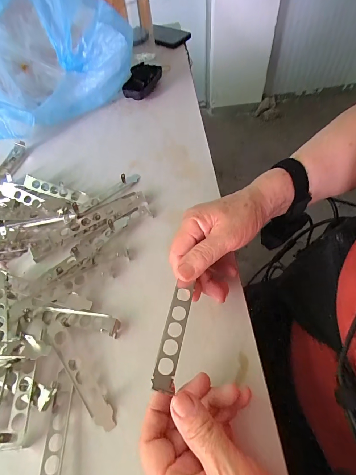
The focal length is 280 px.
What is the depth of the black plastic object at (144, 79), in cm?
57.7
